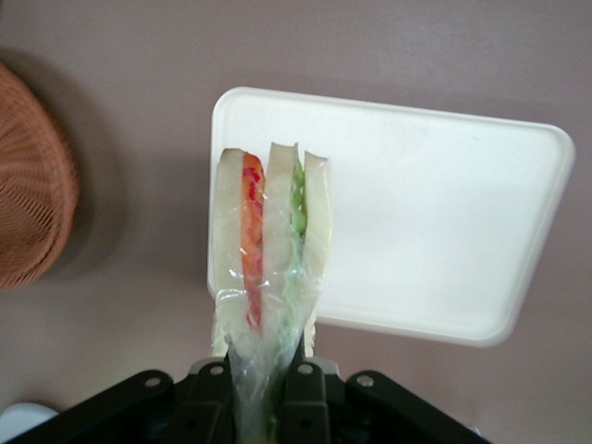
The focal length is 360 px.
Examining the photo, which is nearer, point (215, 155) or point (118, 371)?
point (215, 155)

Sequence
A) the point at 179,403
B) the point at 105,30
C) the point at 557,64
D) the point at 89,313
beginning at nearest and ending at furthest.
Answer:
the point at 179,403 → the point at 557,64 → the point at 105,30 → the point at 89,313

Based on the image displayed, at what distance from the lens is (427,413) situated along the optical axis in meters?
0.095

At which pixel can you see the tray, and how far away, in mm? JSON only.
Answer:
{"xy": [444, 232], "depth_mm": 408}

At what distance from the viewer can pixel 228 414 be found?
102 millimetres

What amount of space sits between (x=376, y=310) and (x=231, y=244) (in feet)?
1.135

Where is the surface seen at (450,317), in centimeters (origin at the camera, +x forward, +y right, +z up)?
(44.1, 18.8, -11.2)

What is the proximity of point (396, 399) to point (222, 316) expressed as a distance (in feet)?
0.214

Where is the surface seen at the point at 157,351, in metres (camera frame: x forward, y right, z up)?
(0.512, -0.202, -0.180)

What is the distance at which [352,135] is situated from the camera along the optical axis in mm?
386

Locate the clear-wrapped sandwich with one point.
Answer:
(270,251)

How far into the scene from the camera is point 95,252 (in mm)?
470

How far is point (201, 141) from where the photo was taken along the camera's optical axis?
40.8 centimetres

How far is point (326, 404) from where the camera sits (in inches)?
3.72

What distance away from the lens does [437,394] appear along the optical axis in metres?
0.481

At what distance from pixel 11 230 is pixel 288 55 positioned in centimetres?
40.6

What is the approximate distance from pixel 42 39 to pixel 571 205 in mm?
603

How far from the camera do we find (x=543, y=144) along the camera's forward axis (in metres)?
0.366

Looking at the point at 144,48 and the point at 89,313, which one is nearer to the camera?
the point at 144,48
